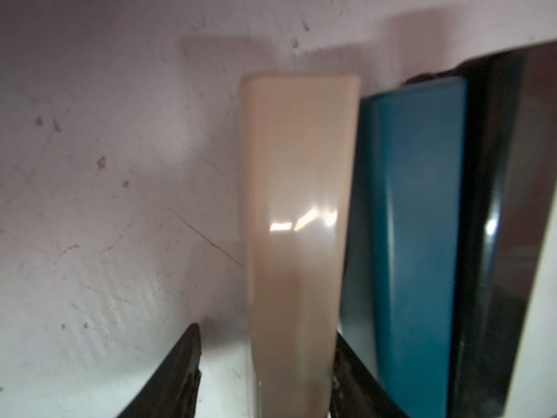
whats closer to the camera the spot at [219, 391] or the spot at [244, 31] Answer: spot at [244, 31]
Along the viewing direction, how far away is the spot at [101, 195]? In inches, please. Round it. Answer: 3
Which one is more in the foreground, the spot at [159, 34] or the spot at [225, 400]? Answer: spot at [159, 34]
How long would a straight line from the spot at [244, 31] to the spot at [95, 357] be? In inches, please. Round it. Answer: 5
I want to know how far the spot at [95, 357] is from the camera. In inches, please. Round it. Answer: 3
